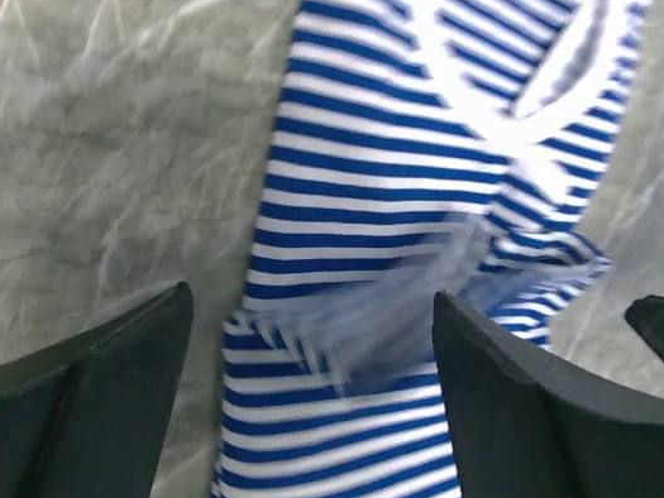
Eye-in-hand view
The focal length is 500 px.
Query: distance from camera to the spot at pixel 519,279?
Result: From the lens, the spot at pixel 519,279 is about 23.8 cm away.
Query: What distance separates the spot at pixel 238,459 from the camera?
Result: The distance between the camera and the spot at pixel 238,459 comes out to 18.0 cm.
Query: Distance, the spot at pixel 256,116 to the spot at pixel 519,279?
Result: Taking depth into account, the spot at pixel 256,116 and the spot at pixel 519,279 are 14.9 cm apart.
Query: How much distance separates the camera from the spot at pixel 235,248?
Result: As far as I can tell, the spot at pixel 235,248 is 17.3 cm from the camera.
Query: which is deeper the spot at pixel 8,27 or the spot at pixel 357,360
Result: Given the spot at pixel 8,27 and the spot at pixel 357,360, the farther one from the lens is the spot at pixel 357,360.
Query: Compute the depth of the spot at pixel 256,116 in camera coordinates.
Result: The estimated depth of the spot at pixel 256,116 from the camera is 16.5 cm.
Query: Tell me how far into the scene the spot at pixel 423,349 sits, measured from the camera.
Result: From the lens, the spot at pixel 423,349 is about 20.2 cm away.
